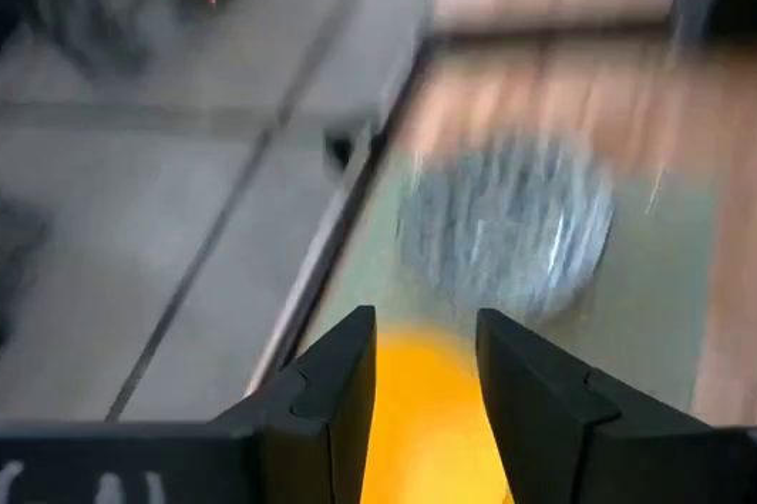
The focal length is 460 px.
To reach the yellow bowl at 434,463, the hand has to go right.
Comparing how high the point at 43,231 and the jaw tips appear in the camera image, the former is higher.
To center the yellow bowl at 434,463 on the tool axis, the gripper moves 1 inch right and 5 inches down.
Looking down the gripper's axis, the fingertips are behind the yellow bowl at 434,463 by 4 inches.
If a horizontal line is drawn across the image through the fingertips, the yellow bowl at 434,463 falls below it.
